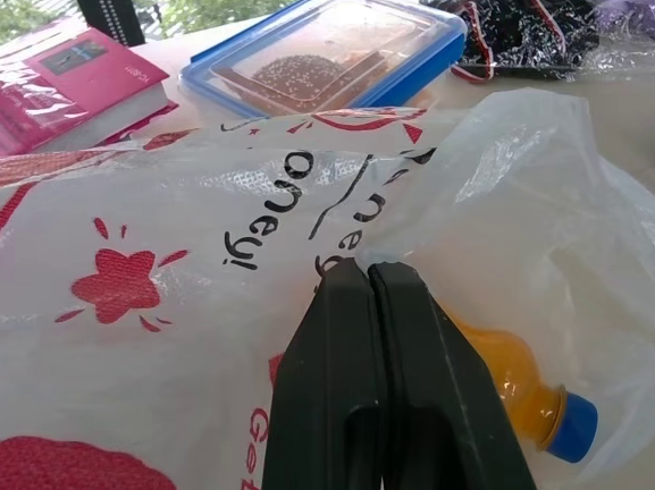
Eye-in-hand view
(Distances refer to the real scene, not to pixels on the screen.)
Kindly provide the distance between the spot at pixel (336, 275) and the spot at pixel (489, 61).

Roughly 351 millimetres in a straight line.

Taking depth into account, what's the distance between the spot at pixel (342, 162) and the spot at pixel (252, 247)?

The distance is about 34 millimetres.

How far is the spot at pixel (35, 103) from where the picture was taken?

265 millimetres, roughly.

The spot at pixel (489, 61) — depth?

370 millimetres.

i need the depth for the spot at pixel (342, 162)

Its depth is about 124 millimetres.

Distance of the spot at pixel (277, 229) from the lens?

Somewhere near 119 millimetres.

Which sits in front relative to the camera, the spot at pixel (252, 247) or the spot at pixel (336, 275)?

The spot at pixel (336, 275), I think.

depth of the spot at pixel (212, 225)

Approximately 122 millimetres.

